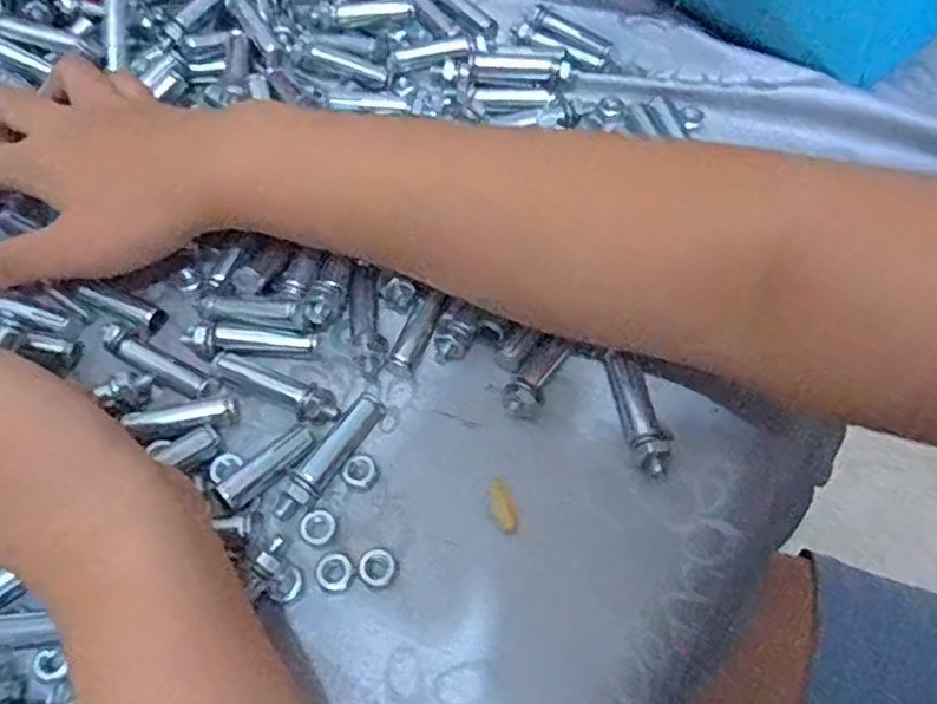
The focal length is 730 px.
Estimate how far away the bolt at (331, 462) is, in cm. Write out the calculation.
Endpoints: (374, 397), (277, 518)
Real size ≈ 5.8 cm
Size in pixels = sqrt((374 - 277)^2 + (518 - 397)^2) = 155 px
Depth = focal length * real size / size in pixels = 730 * 5.8 / 155 = 27.3 cm
